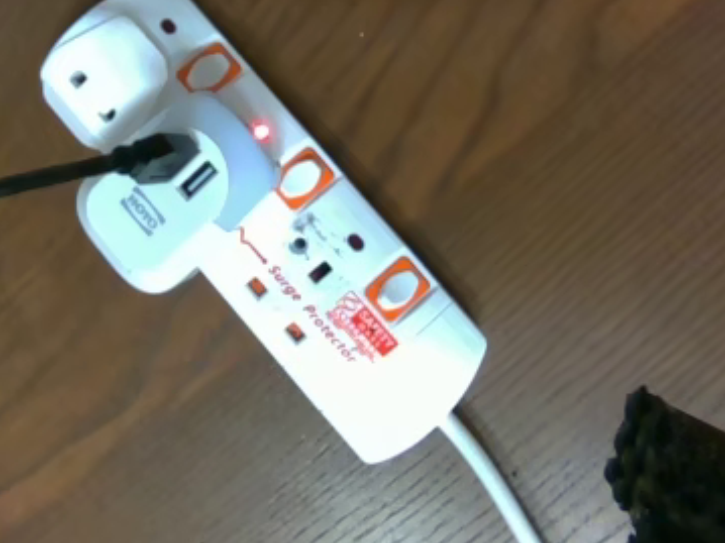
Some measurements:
Estimate how far from the lens the surface at x=473, y=67 is. Measure in cm.

The camera is 26.6cm from the surface at x=473, y=67.

What depth does the camera see the surface at x=546, y=138 at in cm?

The depth is 26.8cm.

What's the 3D distance the surface at x=546, y=138 to the surface at x=562, y=509 in cm?

About 14.9cm apart.

